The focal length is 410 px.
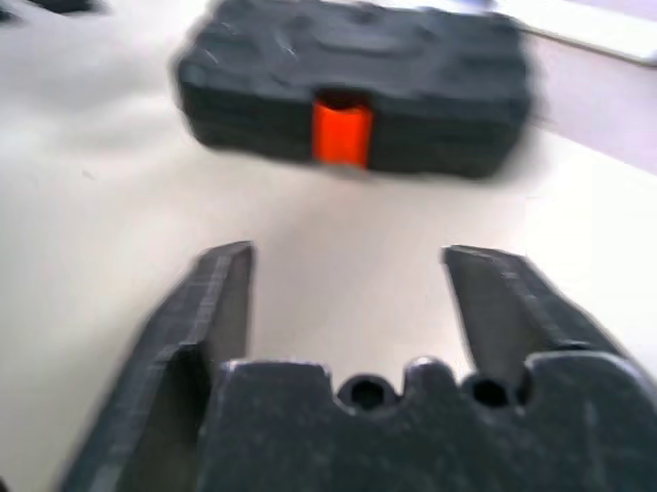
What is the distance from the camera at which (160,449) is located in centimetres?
6.0

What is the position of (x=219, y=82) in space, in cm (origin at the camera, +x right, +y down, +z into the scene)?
(-6.3, -9.8, 24.4)

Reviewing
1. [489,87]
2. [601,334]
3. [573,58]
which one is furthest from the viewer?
[573,58]

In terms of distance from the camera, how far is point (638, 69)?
345 millimetres

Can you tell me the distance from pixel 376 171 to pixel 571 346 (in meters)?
0.202

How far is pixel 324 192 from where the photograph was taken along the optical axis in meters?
0.257

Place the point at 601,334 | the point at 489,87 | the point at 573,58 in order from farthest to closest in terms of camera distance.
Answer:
1. the point at 573,58
2. the point at 489,87
3. the point at 601,334

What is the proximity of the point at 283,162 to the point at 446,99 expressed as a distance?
0.109 meters

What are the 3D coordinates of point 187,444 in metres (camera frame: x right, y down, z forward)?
(-0.022, 0.033, 0.066)

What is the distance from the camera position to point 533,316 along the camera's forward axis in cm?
6.8

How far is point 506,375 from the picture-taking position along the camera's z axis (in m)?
0.076

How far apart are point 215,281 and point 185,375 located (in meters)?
0.018

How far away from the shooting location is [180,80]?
0.250 metres

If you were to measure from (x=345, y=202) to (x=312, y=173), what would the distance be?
3.3cm

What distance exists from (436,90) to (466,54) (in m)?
0.041

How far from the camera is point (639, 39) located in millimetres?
340

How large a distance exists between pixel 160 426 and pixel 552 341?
63 millimetres

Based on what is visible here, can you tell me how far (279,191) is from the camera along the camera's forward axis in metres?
0.259

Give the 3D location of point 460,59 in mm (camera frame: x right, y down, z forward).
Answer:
(81, -111, 242)

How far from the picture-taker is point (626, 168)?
0.268 meters

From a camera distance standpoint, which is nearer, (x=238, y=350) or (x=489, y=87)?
(x=238, y=350)

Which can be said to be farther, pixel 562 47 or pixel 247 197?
pixel 562 47

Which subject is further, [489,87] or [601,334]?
[489,87]
